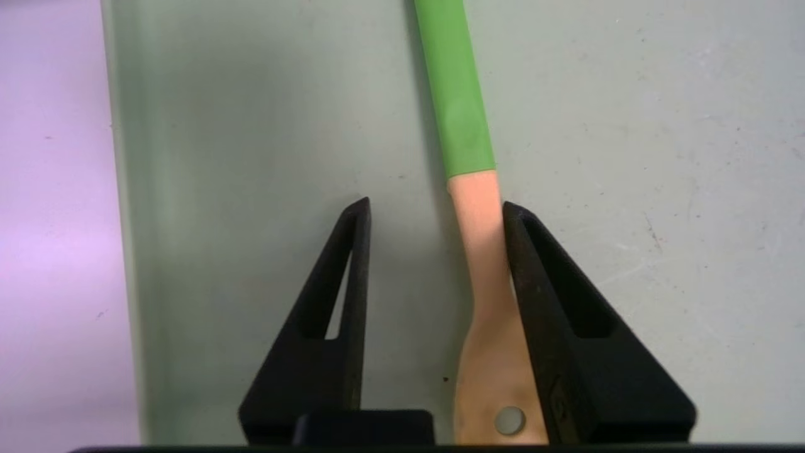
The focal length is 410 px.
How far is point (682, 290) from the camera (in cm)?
11.2
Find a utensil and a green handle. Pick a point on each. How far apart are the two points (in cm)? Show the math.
Utensil: at (482, 251), depth ≈ 11.4 cm
Green handle: at (455, 94), depth ≈ 10.6 cm
Gap across the image ≈ 4.3 cm
Depth gap = 11.4 − 10.6 = 0.8 cm
Total distance = √(gap across the image² + depth gap²) = √(4.3² + 0.8²) = 4.4 cm
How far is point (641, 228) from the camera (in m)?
0.11
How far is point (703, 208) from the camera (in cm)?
11.2
